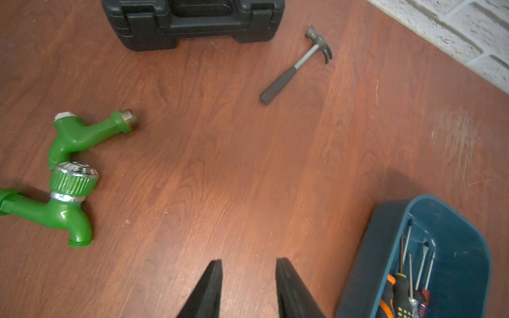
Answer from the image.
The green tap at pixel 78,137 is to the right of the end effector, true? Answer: No.
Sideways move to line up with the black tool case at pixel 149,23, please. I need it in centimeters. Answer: left: 12.8
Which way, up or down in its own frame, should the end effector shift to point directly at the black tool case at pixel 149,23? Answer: up
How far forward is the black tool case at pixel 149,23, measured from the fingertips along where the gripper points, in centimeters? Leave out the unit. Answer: 20.8
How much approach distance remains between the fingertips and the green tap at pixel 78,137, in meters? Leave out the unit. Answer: 0.139
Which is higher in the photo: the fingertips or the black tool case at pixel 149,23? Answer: The black tool case at pixel 149,23.
